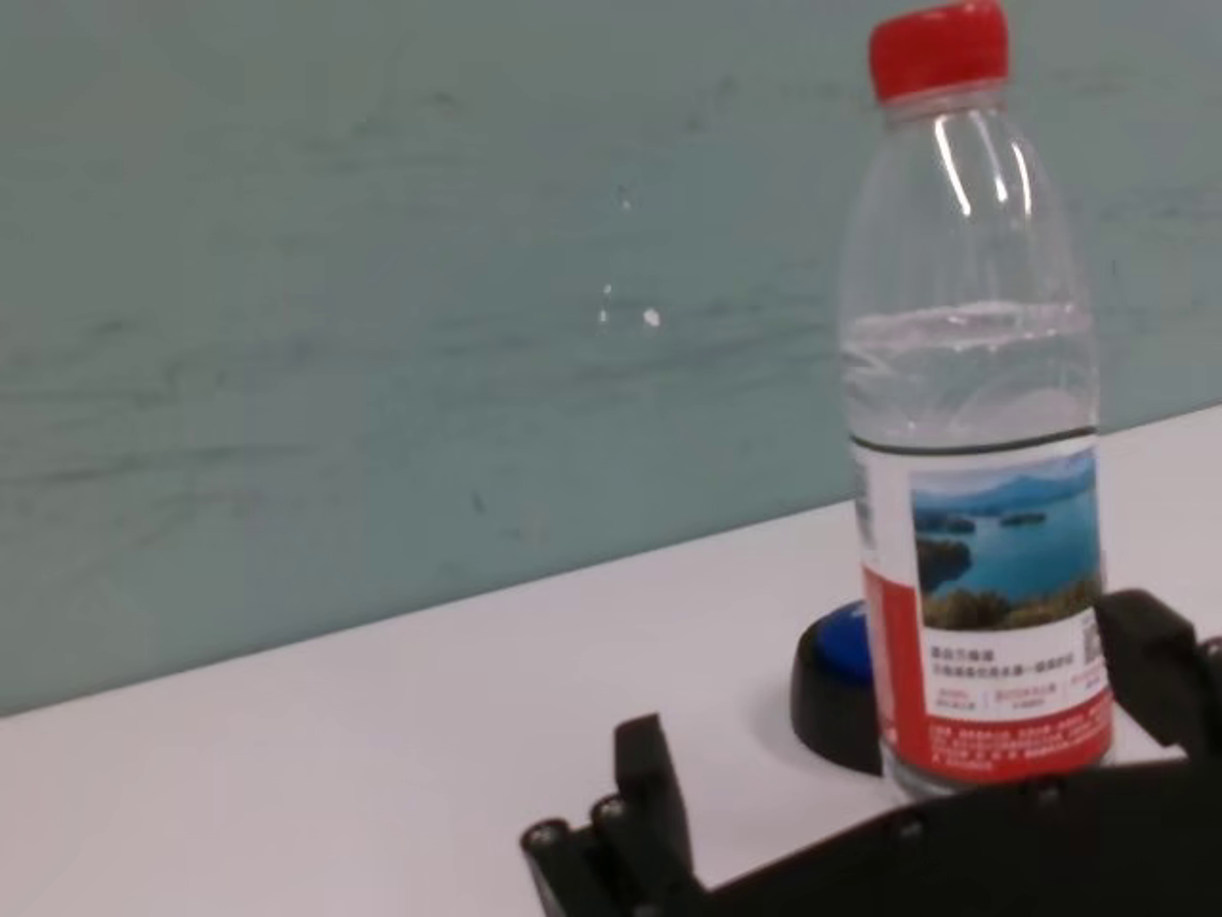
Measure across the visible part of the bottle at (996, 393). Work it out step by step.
Physical span: about 5.9 cm
Edges: (846, 409), (1096, 383)
Span in pixels = sqrt((1096 - 846)^2 + (409 - 383)^2) = 251 px
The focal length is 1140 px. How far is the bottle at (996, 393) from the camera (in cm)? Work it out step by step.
Distance from the camera = focal length * physical span / span in pixels = 1140 * 5.9 / 251 = 26.8 cm
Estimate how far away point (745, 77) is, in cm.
57.7
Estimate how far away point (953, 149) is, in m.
0.27
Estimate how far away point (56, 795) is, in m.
0.44
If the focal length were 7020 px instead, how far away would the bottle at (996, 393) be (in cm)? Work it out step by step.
Distance from the camera = focal length * physical span / span in pixels = 7020 * 5.9 / 251 = 165.0 cm
